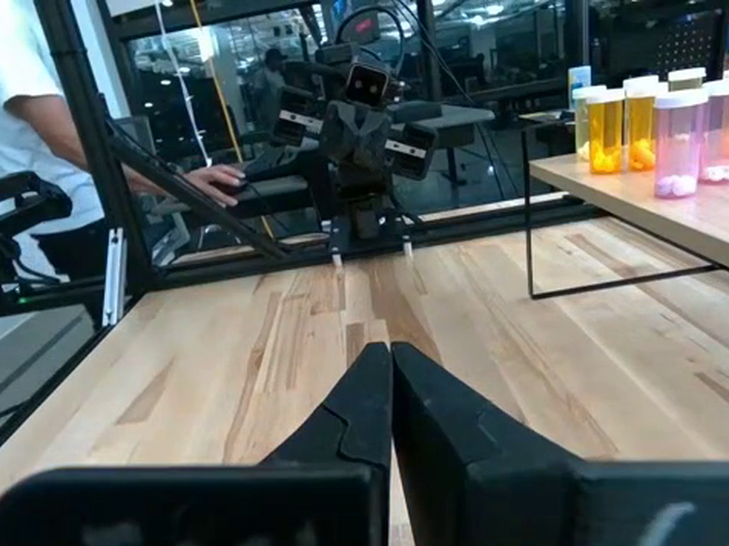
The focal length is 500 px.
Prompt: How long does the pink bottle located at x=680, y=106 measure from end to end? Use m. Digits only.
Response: 0.062

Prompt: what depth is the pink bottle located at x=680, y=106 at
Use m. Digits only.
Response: 0.299

